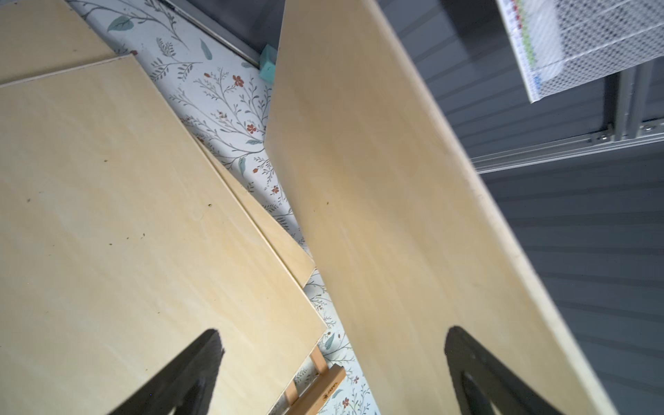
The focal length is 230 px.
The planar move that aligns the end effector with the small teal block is 110 mm to the left and 111 mm up.
